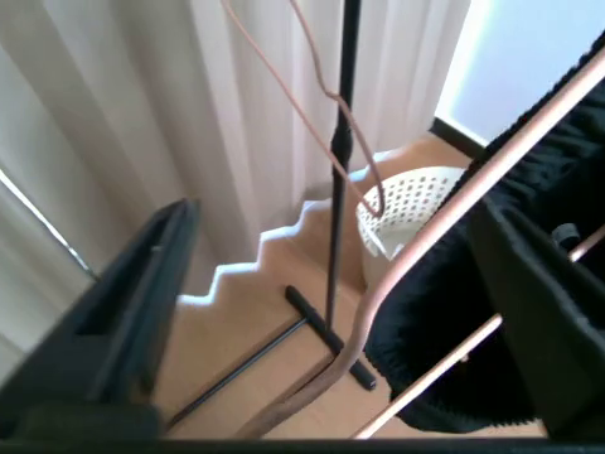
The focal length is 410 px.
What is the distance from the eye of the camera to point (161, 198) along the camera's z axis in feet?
3.62

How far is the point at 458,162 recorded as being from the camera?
1.79m

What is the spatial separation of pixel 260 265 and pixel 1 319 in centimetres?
78.9

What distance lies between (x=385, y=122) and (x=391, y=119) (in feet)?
0.10

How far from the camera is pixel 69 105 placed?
2.596 ft

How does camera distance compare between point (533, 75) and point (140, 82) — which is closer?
point (140, 82)

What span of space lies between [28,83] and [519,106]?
1.52m

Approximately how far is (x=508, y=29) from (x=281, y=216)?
40.14 inches

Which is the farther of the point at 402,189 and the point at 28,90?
the point at 402,189

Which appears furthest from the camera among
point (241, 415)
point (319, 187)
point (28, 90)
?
point (319, 187)

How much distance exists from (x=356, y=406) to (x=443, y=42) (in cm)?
128.0

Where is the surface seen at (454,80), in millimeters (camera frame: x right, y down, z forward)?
(626, -602, 1683)

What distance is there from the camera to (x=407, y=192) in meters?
1.39

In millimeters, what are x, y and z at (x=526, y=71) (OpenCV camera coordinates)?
(781, -542, 1423)

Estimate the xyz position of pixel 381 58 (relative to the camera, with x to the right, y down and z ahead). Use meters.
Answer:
(0.257, -0.543, 1.326)

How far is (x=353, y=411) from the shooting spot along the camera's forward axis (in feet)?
3.91

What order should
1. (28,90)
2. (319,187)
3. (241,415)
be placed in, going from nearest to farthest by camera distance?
(28,90), (241,415), (319,187)

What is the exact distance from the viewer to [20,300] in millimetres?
982

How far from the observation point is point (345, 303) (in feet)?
4.64

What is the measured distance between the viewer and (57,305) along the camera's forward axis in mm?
1071

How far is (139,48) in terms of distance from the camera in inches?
31.87

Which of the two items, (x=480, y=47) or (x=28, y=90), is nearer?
(x=28, y=90)

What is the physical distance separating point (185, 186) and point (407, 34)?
852mm
